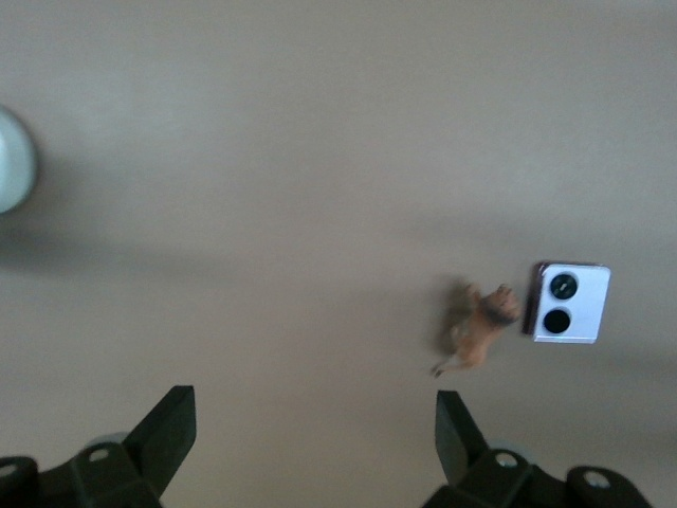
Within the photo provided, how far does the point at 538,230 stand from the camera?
437 millimetres

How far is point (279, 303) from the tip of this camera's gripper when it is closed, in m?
0.29

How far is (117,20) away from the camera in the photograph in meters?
0.38

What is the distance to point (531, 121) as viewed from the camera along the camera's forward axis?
0.41 metres

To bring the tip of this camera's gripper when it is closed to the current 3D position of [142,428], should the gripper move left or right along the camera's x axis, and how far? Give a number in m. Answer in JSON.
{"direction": "left", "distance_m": 0.048}

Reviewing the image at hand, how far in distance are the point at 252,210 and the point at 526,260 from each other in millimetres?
298

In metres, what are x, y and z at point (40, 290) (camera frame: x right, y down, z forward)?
(-0.320, 0.034, 0.431)

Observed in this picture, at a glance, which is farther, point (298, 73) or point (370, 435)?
point (370, 435)

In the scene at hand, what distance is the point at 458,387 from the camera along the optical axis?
474 millimetres

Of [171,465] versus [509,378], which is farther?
[509,378]

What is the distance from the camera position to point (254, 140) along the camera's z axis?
0.41 metres

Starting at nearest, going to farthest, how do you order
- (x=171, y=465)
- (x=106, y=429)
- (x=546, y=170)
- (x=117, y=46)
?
1. (x=171, y=465)
2. (x=117, y=46)
3. (x=546, y=170)
4. (x=106, y=429)

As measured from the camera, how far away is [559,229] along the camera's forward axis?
43.8cm

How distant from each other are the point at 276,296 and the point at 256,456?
200mm

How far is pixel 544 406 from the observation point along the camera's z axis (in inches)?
19.03

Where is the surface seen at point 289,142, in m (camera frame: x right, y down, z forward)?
(-0.052, -0.116, 0.409)

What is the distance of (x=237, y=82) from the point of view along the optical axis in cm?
39.5

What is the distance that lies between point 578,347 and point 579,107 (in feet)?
0.86

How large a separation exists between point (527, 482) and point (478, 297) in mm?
366

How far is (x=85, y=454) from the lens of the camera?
0.10 m

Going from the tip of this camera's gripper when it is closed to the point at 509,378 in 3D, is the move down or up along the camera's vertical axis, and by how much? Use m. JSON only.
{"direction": "down", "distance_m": 0.077}

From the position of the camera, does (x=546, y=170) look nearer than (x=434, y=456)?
Yes

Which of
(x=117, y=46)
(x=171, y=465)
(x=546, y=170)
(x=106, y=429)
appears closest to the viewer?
(x=171, y=465)

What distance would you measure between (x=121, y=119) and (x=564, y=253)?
0.48 meters

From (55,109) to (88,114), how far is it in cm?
3.1

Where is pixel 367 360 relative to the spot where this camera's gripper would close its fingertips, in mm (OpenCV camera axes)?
(39, 53, 298)

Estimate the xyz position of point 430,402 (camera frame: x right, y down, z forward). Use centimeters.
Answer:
(10.3, 16.8, 47.7)
